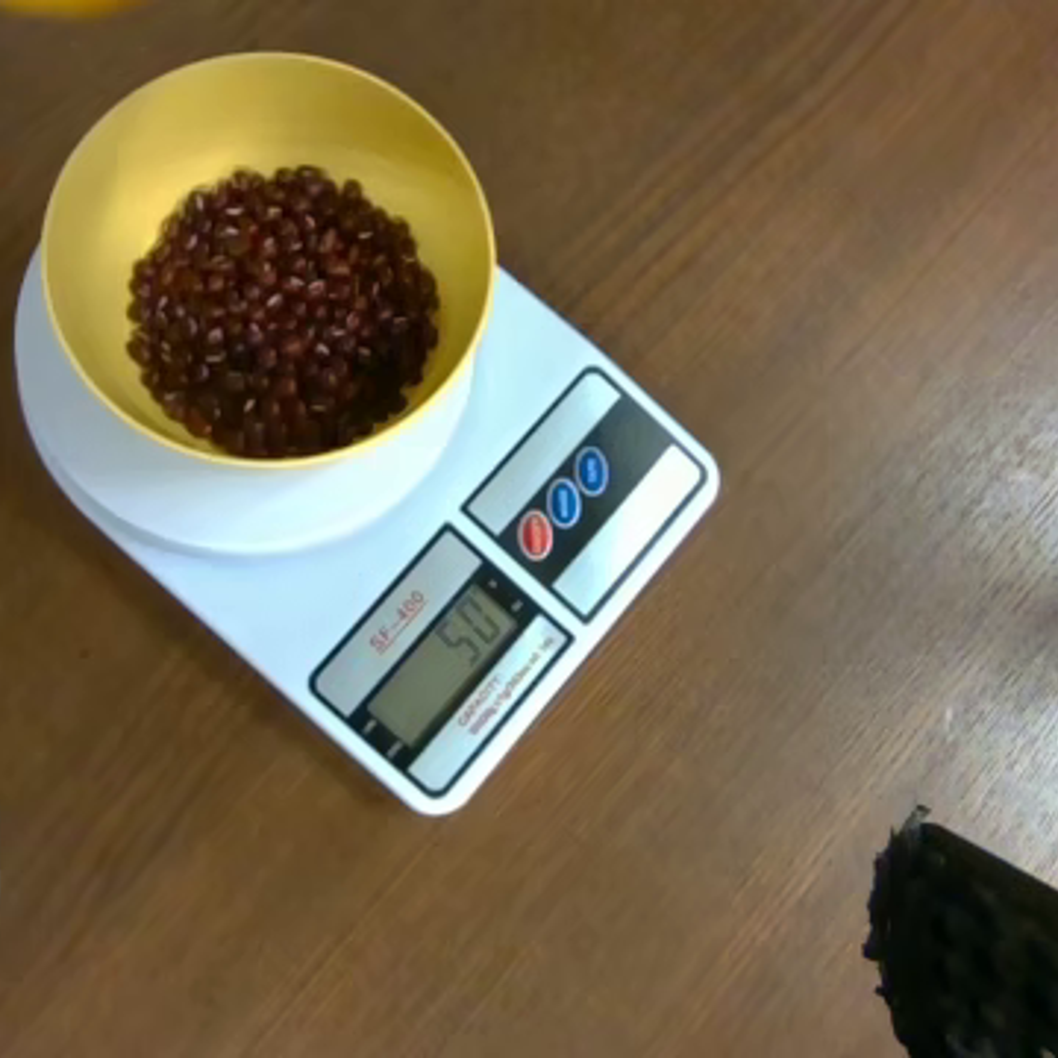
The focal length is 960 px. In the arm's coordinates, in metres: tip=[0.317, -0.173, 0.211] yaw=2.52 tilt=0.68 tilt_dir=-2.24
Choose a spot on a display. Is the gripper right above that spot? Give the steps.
Display: at (477, 627)
Going straight down, the gripper lands at: (415, 786)
Gap right in the picture: about 0.020 m
Gap up in the picture: about 0.050 m
Picture right, in the arm's axes = (cos(yaw), sin(yaw)) = (cos(2.52), sin(2.52)) = (-0.813, 0.582)
Picture up, in the arm's axes = (-sin(yaw), cos(yaw)) = (-0.582, -0.813)
Move = gap right * picture right + gap up * picture up = 0.020 * (-0.813, 0.582) + 0.050 * (-0.582, -0.813) = (-0.045, -0.029) m
New position = tip + move = (0.317, -0.173) + (-0.045, -0.029) = (0.272, -0.202) m
Length of the move = sqrt((-0.045)^2 + (-0.029)^2) = 0.054 m
Lined up (within 0.02 m)? 0.054 >= 0.02, so no
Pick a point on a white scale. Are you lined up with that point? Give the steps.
White scale: at (418, 574)
Going straight down, the gripper lands at: (415, 786)
Gap right in the picture: about 0.000 m
Gap up in the picture: about 0.065 m
Picture right, in the arm's axes = (cos(yaw), sin(yaw)) = (cos(2.52), sin(2.52)) = (-0.813, 0.582)
Picture up, in the arm's axes = (-sin(yaw), cos(yaw)) = (-0.582, -0.813)
Move = gap right * picture right + gap up * picture up = 0.000 * (-0.813, 0.582) + 0.065 * (-0.582, -0.813) = (-0.038, -0.053) m
New position = tip + move = (0.317, -0.173) + (-0.038, -0.053) = (0.279, -0.226) m
Length of the move = sqrt((-0.038)^2 + (-0.053)^2) = 0.065 m
Lined up (within 0.02 m)? 0.065 >= 0.02, so no
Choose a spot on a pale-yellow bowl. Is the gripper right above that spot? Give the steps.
Pale-yellow bowl: at (260, 113)
Going straight down, the gripper lands at: (415, 786)
Gap right in the picture: about -0.050 m
Gap up in the picture: about 0.193 m
Picture right, in the arm's axes = (cos(yaw), sin(yaw)) = (cos(2.52), sin(2.52)) = (-0.813, 0.582)
Picture up, in the arm's axes = (-sin(yaw), cos(yaw)) = (-0.582, -0.813)
Move = gap right * picture right + gap up * picture up = -0.050 * (-0.813, 0.582) + 0.193 * (-0.582, -0.813) = (-0.072, -0.186) m
New position = tip + move = (0.317, -0.173) + (-0.072, -0.186) = (0.245, -0.359) m
Length of the move = sqrt((-0.072)^2 + (-0.186)^2) = 0.199 m
Lined up (within 0.02 m)? 0.199 >= 0.02, so no
